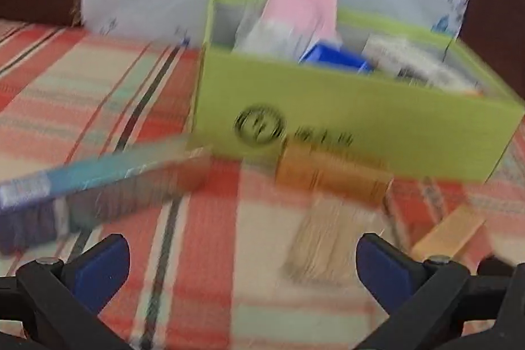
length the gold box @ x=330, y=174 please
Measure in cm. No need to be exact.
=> Probably 8 cm.
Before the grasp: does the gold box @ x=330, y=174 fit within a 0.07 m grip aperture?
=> Yes.
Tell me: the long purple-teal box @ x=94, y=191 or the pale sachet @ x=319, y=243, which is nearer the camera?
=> The long purple-teal box.
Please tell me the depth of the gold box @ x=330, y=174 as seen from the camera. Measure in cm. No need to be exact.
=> It's 29 cm away.
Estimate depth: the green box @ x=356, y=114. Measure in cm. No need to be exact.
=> The depth is 30 cm.
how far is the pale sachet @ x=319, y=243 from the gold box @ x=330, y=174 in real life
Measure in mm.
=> It comes to 52 mm.
